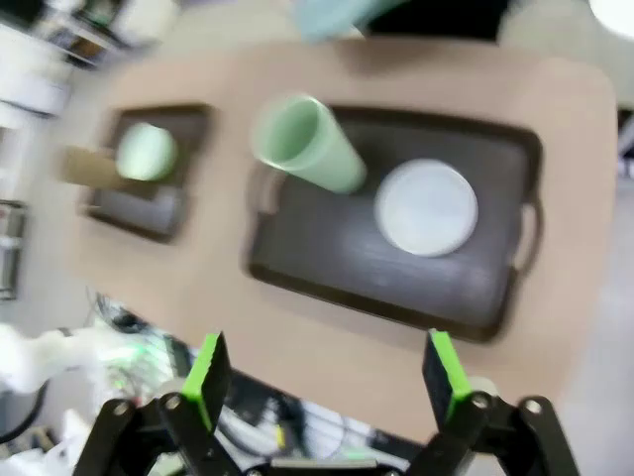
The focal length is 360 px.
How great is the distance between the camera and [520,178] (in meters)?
0.421

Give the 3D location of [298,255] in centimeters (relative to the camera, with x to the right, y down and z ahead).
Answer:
(-3.5, 1.5, 54.0)

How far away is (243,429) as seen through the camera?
716 millimetres

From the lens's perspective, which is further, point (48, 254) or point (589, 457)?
point (48, 254)

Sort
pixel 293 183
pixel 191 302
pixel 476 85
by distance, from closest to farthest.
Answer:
1. pixel 476 85
2. pixel 293 183
3. pixel 191 302

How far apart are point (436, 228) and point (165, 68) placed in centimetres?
73.8

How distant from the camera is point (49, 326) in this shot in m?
2.312

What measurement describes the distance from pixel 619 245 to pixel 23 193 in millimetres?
4669

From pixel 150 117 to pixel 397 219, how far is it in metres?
0.632

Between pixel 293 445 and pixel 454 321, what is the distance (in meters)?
0.415

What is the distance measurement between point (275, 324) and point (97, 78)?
2.995 m

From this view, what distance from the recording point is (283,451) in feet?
2.059

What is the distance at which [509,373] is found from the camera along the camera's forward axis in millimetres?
408

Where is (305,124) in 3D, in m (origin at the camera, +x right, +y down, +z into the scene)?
(-0.020, -0.148, 0.424)

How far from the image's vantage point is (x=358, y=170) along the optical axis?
0.486 meters

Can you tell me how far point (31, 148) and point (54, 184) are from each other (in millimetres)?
956

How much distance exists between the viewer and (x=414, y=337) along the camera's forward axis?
18.25 inches

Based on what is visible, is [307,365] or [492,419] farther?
[307,365]

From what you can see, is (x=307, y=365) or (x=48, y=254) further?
(x=48, y=254)

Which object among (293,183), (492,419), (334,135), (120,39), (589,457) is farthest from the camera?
(120,39)

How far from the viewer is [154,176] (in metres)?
0.652

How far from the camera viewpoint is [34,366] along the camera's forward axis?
57.8cm

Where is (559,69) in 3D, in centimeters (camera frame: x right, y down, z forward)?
(35.1, -25.9, 40.4)
